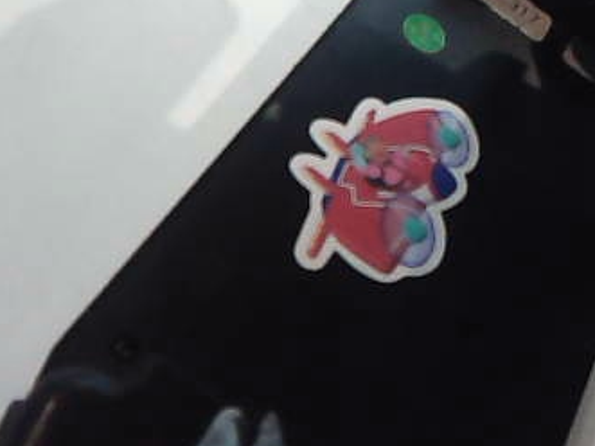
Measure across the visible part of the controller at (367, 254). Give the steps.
True size ≈ 7.7 cm
Edges: (234, 141), (568, 425)
Apparent size = √((568 − 234)² + (425 − 141)²) = 438 px
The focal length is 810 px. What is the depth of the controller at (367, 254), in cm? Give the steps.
Depth = focal length × true size / apparent size = 810 × 7.7 / 438 = 14.2 cm
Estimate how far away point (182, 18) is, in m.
0.195
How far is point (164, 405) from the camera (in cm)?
11.7
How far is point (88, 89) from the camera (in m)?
0.178
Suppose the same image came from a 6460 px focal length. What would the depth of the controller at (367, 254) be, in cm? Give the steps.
Depth = focal length × true size / apparent size = 6460 × 7.7 / 438 = 113.6 cm
